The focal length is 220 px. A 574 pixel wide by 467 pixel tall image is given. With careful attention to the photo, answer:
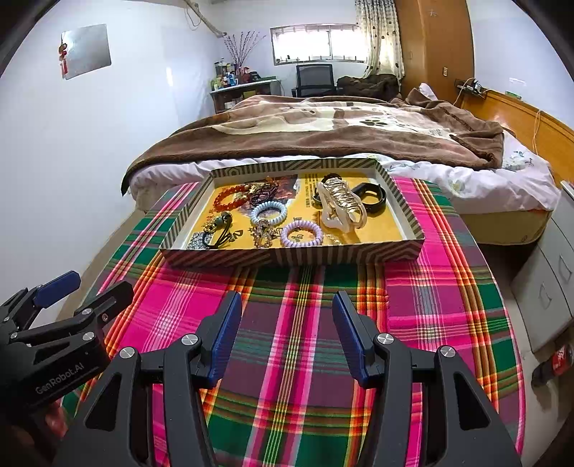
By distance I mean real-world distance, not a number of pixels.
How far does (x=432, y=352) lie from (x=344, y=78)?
2540 mm

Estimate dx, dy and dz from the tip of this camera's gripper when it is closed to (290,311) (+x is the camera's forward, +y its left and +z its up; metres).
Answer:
(0.080, -0.004, -0.033)

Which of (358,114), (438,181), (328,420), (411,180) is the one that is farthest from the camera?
(358,114)

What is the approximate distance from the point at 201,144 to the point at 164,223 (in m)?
0.523

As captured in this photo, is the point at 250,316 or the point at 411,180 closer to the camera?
the point at 250,316

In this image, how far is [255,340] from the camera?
190 mm

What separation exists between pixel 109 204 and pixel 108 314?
57.74 inches

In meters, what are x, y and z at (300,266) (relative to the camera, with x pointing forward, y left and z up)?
(0.251, -0.017, -0.029)

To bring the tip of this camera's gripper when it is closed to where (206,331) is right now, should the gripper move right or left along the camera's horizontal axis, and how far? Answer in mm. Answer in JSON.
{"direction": "left", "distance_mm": 34}

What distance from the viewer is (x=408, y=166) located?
52.0 centimetres

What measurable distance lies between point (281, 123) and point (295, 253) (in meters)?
0.858

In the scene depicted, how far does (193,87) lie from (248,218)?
2268 millimetres

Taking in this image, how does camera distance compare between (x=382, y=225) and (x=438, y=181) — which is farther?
(x=438, y=181)

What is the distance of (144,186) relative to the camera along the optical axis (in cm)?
67.1

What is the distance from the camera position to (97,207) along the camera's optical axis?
99.0 centimetres

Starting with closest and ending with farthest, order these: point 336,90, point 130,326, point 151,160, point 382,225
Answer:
point 130,326
point 382,225
point 151,160
point 336,90

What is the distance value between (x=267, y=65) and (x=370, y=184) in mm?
2713

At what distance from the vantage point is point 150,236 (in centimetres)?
33.2

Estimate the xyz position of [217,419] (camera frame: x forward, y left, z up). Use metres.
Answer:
(0.133, 0.056, -0.148)

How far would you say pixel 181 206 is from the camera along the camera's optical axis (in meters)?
0.392

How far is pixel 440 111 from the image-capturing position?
105.5cm

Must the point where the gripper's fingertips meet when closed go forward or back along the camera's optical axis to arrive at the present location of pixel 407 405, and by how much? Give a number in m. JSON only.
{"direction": "back", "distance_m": 0.086}

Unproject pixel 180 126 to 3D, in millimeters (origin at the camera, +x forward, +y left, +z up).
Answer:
(1687, 976, 1058)

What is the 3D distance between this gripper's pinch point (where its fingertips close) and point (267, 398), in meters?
0.096

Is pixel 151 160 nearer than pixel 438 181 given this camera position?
No

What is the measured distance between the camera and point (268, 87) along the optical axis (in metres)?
2.036

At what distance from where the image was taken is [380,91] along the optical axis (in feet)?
5.740
